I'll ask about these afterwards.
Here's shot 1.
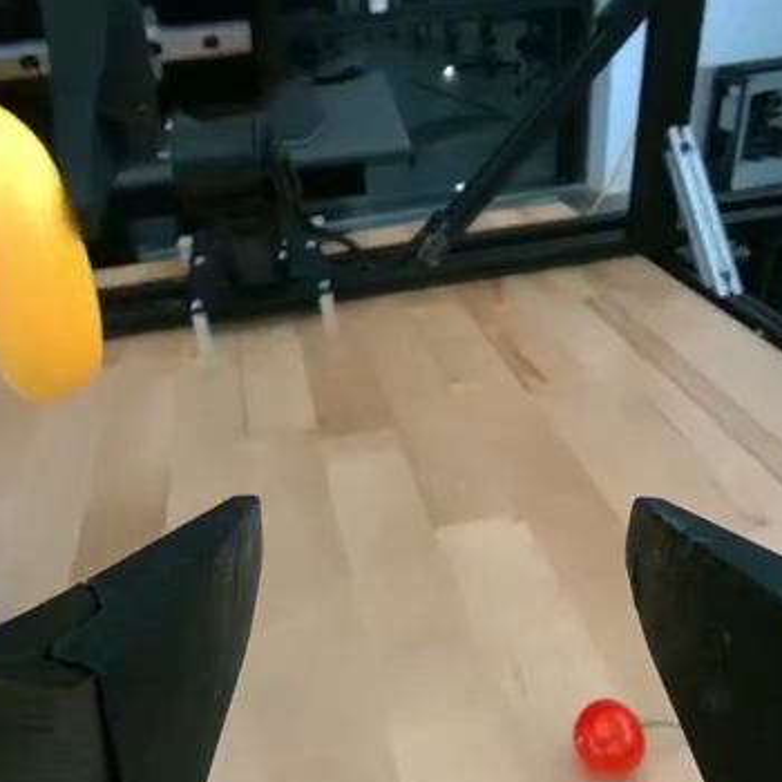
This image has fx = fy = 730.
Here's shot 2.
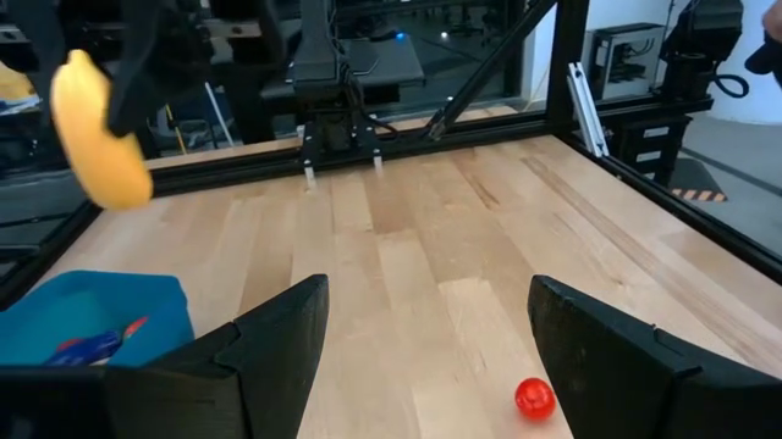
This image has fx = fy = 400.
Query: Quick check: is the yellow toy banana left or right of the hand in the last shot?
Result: left
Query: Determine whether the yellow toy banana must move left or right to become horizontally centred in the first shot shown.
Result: right
